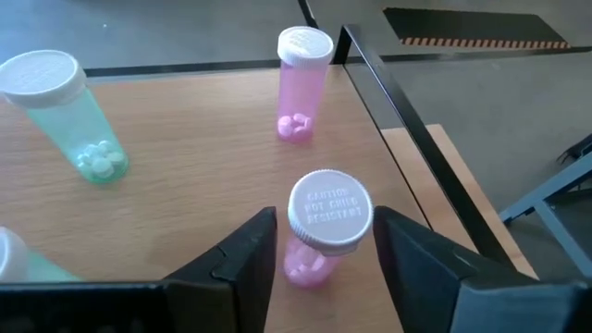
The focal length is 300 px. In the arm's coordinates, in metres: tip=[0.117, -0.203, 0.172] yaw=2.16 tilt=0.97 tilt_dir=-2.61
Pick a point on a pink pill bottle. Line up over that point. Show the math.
Pink pill bottle: pixel (324, 225)
Where the gripper would land: (330, 217)
Offset right in the image ≈ -0.005 m
Offset up in the image ≈ -0.011 m
Image right, in the arm's axes = (cos(yaw), sin(yaw)) = (cos(2.16), sin(2.16)) = (-0.556, 0.831)
Image up, in the arm's axes = (-sin(yaw), cos(yaw)) = (-0.831, -0.556)
Move = offset right · image right + offset up · image up = -0.005 · (-0.556, 0.831) + (-0.011) · (-0.831, -0.556) = (0.012, 0.002) m
Goal = tip + move = (0.117, -0.203) + (0.012, 0.002) = (0.129, -0.201) m
Distance to move = √(0.012² + 0.002²) = 0.012 m
Lined up already (within 0.02 m)? 0.012 < 0.02, so yes
